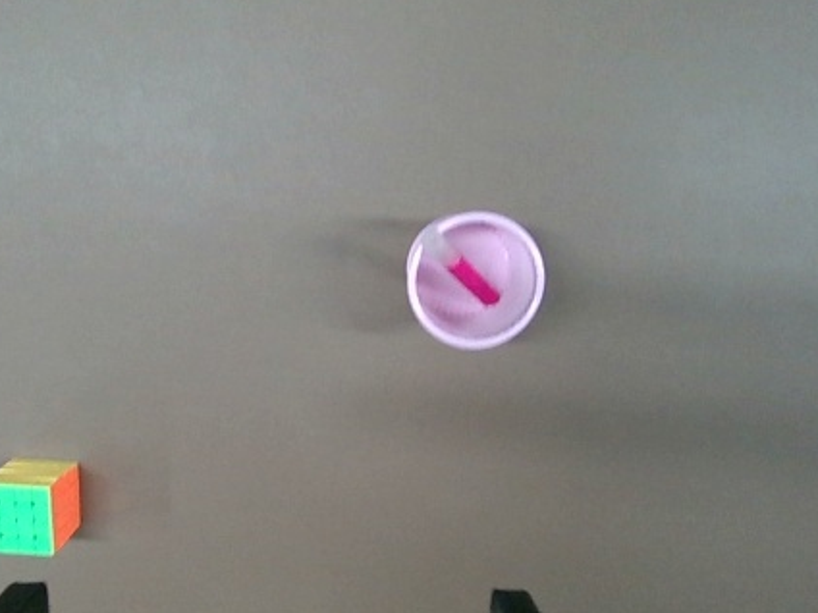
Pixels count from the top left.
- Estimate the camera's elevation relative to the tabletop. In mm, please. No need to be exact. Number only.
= 598
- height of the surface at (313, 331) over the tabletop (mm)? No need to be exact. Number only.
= 0
